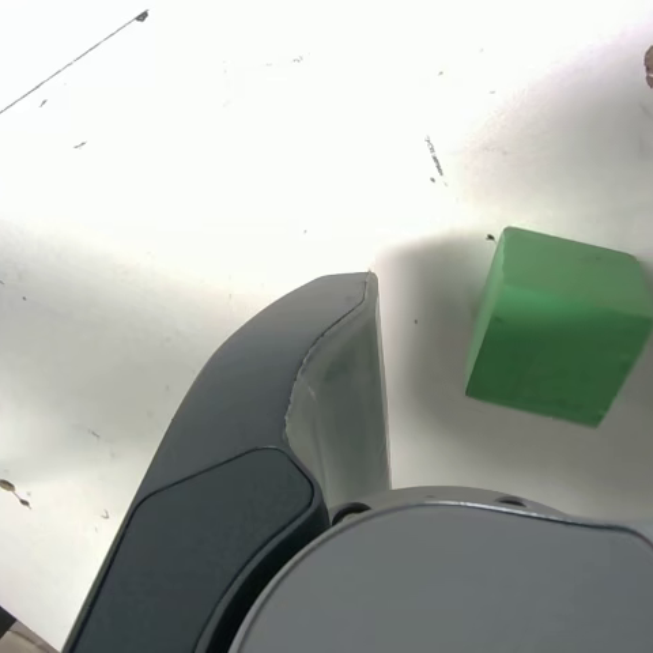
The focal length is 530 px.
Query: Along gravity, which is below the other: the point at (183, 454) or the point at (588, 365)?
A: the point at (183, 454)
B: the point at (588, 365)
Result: B
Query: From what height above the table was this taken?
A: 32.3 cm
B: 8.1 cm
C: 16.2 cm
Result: C
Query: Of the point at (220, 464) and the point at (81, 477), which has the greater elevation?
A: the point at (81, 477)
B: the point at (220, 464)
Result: B
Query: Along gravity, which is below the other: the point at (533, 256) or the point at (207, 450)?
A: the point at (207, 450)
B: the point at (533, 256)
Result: B
